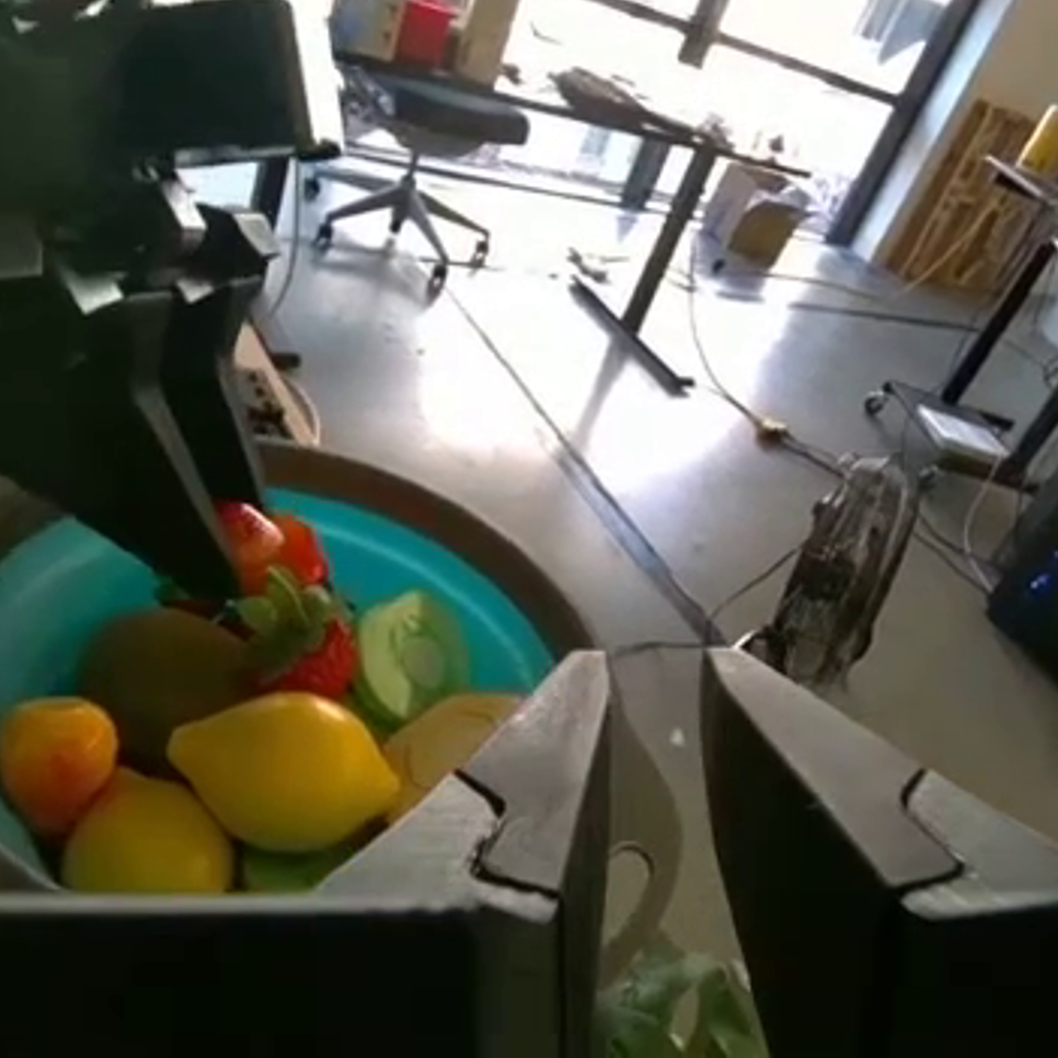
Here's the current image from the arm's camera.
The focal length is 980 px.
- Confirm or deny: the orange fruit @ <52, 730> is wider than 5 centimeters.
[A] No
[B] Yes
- A
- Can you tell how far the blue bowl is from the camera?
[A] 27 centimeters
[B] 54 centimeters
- A
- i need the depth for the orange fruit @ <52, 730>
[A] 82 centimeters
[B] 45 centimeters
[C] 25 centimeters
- C
